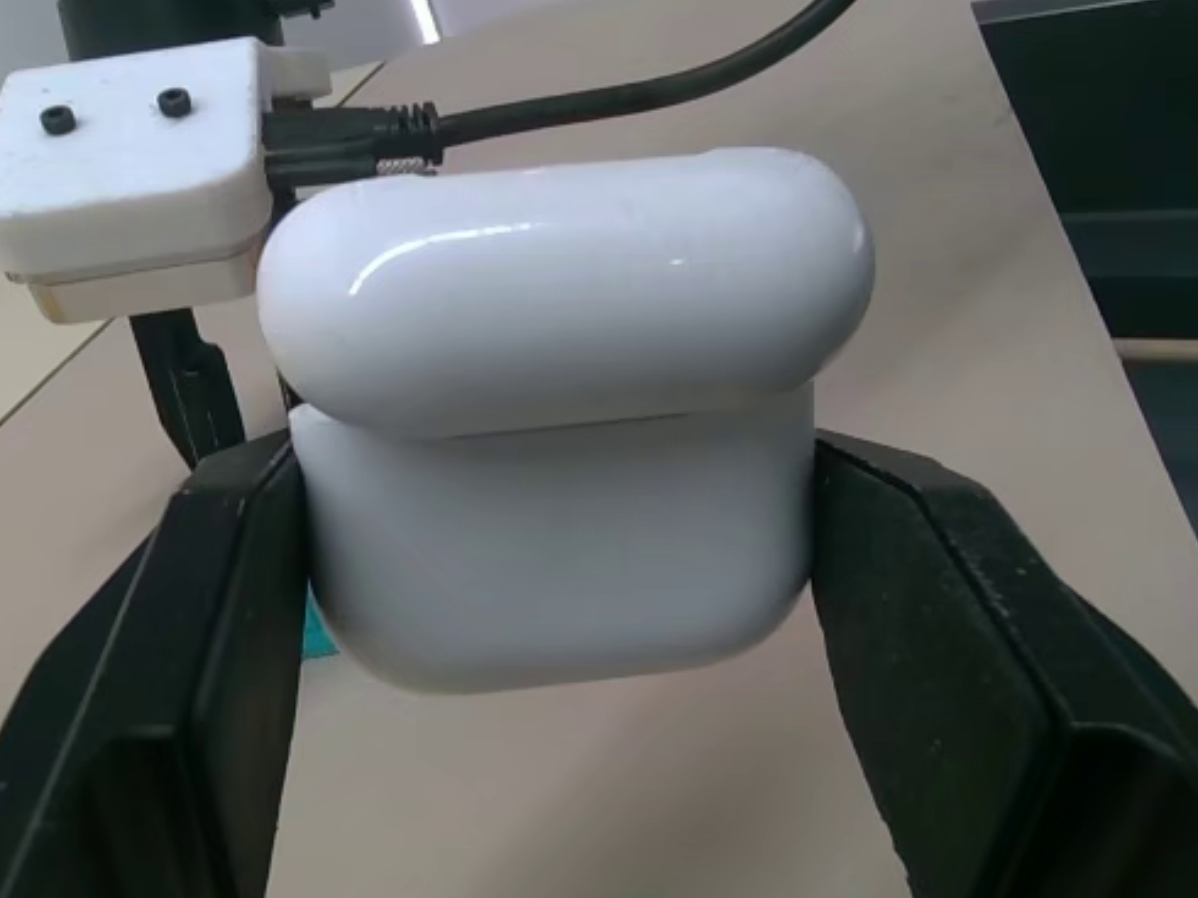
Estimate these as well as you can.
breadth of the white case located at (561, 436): 4.8 cm
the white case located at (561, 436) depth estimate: 8.5 cm
